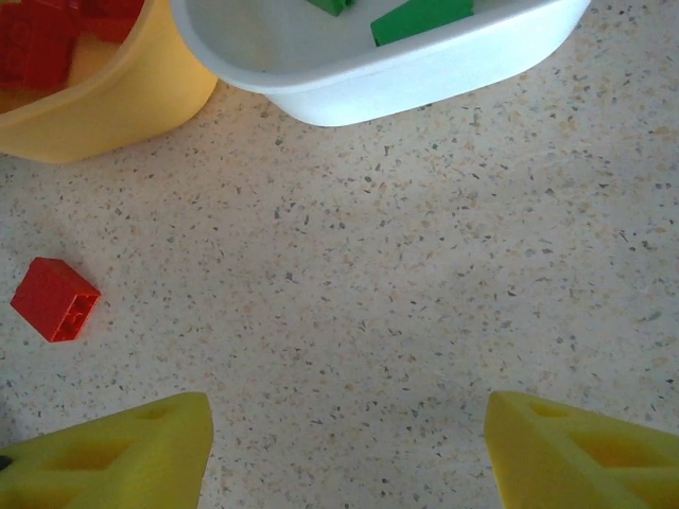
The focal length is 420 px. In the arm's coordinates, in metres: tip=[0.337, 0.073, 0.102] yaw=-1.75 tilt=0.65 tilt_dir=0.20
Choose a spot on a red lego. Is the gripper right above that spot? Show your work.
Red lego: at (54, 298)
Where the gripper would land: (404, 365)
Gap right in the image ~ -0.184 m
Gap up in the image ~ 0.032 m
Image right, in the arm's axes = (cos(yaw), sin(yaw)) = (cos(-1.75), sin(-1.75)) = (-0.178, -0.984)
Image up, in the arm's axes = (-sin(yaw), cos(yaw)) = (0.984, -0.178)
Move = gap right * image right + gap up * image up = -0.184 * (-0.178, -0.984) + 0.032 * (0.984, -0.178) = (0.064, 0.175) m
New position = tip + move = (0.337, 0.073) + (0.064, 0.175) = (0.401, 0.248) m
Distance to move = sqrt(0.064**2 + 0.175**2) = 0.186 m
Lined up (within 0.02 m)? 0.186 >= 0.02, so no
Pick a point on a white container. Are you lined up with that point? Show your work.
White container: at (403, 74)
Where the gripper would land: (404, 365)
Gap right in the image ~ 0.010 m
Gap up in the image ~ 0.102 m
Image right, in the arm's axes = (cos(yaw), sin(yaw)) = (cos(-1.75), sin(-1.75)) = (-0.178, -0.984)
Image up, in the arm's axes = (-sin(yaw), cos(yaw)) = (0.984, -0.178)
Move = gap right * image right + gap up * image up = 0.010 * (-0.178, -0.984) + 0.102 * (0.984, -0.178) = (0.099, -0.028) m
New position = tip + move = (0.337, 0.073) + (0.099, -0.028) = (0.436, 0.045) m
Distance to move = sqrt(0.099**2 + (-0.028)**2) = 0.103 m
Lined up (within 0.02 m)? 0.103 >= 0.02, so no
